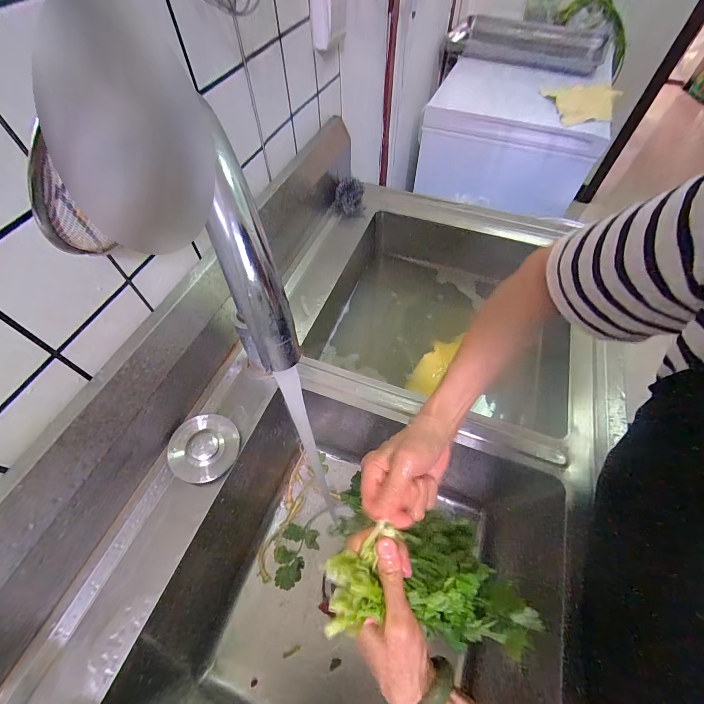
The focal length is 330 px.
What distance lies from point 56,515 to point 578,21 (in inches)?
113.61

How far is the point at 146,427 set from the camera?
15.39 inches

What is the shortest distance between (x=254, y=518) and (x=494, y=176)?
1412mm

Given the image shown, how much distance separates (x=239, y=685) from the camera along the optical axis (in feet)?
1.622

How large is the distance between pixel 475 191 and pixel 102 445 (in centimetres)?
149.3

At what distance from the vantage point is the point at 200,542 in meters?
0.582

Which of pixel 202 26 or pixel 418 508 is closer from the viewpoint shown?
pixel 418 508

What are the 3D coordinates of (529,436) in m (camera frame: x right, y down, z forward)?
(0.237, 0.113, 0.445)

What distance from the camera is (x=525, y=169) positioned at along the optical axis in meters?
1.256

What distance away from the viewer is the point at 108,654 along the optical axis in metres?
0.325

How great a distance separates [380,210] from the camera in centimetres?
73.2

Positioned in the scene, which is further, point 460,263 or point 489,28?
point 489,28

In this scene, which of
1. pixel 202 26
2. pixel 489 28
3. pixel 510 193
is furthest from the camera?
pixel 489 28

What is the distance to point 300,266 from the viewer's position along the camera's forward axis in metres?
0.622

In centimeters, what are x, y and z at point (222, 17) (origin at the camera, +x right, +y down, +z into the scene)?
(-13.6, -35.3, 35.1)

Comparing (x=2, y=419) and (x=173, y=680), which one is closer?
(x=2, y=419)

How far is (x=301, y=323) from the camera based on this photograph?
548mm

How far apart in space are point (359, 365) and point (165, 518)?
0.385 metres

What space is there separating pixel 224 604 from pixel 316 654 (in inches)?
6.60

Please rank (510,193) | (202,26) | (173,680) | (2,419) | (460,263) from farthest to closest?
(510,193) → (460,263) → (173,680) → (202,26) → (2,419)

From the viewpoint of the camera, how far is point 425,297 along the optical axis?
75.1cm

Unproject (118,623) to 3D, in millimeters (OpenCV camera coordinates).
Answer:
(-237, 276, 338)

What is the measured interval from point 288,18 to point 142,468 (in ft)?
2.418
